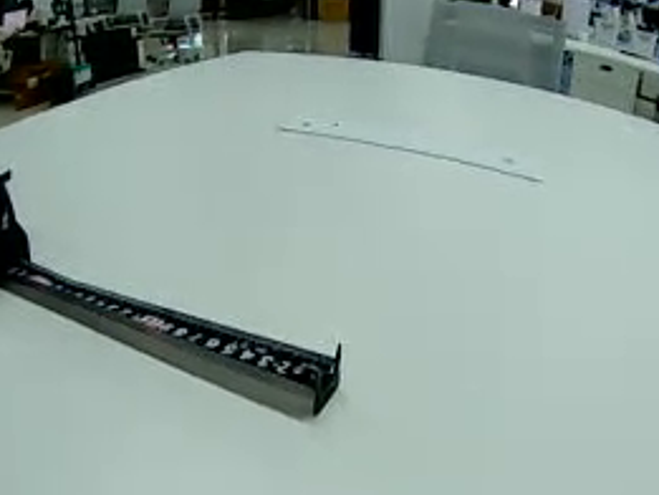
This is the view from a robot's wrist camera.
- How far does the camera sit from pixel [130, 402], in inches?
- Approximately 8.8 in.
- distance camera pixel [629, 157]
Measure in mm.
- Somewhere near 644 mm.
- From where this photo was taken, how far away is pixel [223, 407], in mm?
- Pixel [223, 407] sits about 225 mm away.
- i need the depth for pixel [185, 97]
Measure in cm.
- 78.4 cm, roughly.
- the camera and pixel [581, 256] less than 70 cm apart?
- yep
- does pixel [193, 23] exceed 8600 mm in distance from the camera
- nope
